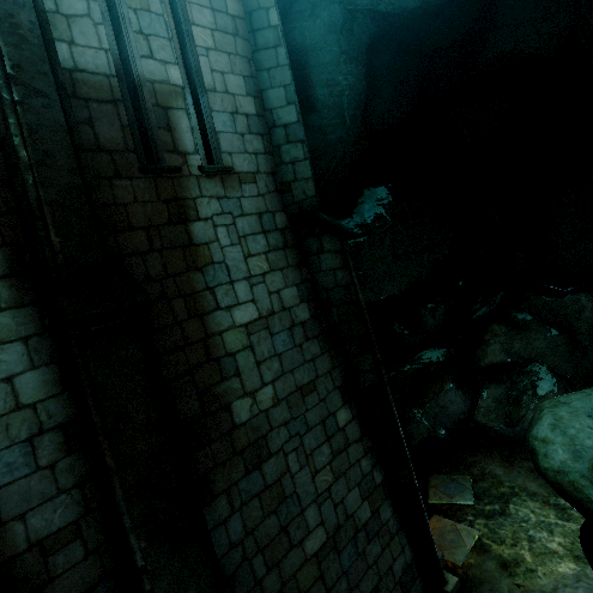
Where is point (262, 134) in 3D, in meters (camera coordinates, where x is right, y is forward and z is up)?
(-0.58, 6.54, 2.82)

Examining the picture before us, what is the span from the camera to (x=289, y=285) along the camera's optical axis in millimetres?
6577

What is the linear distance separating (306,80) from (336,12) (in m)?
1.35

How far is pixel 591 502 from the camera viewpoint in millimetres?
2877

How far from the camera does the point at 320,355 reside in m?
6.78

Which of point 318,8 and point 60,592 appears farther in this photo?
point 318,8

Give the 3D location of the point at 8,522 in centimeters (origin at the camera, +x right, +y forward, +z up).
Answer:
(-272, 376, -213)

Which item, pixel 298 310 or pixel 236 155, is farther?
pixel 298 310

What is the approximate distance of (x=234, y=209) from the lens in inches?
238

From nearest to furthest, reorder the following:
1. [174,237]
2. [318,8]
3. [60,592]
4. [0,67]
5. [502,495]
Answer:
[0,67]
[60,592]
[174,237]
[318,8]
[502,495]

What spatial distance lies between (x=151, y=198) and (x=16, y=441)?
3138 millimetres

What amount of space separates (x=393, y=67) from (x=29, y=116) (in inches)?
316

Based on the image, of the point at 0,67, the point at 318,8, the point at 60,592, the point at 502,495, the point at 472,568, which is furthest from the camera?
the point at 502,495

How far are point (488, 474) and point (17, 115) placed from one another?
1275 centimetres

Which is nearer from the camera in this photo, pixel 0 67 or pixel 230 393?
pixel 0 67

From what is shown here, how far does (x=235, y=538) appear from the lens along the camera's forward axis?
205 inches

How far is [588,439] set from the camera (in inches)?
122

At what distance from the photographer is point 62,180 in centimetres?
394

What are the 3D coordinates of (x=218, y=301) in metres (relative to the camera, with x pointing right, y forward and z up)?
(-1.14, 5.62, -0.05)

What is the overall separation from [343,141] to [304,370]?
15.5 ft

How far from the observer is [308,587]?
5.85 m

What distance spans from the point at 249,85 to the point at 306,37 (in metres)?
2.02

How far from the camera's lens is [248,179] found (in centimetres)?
626
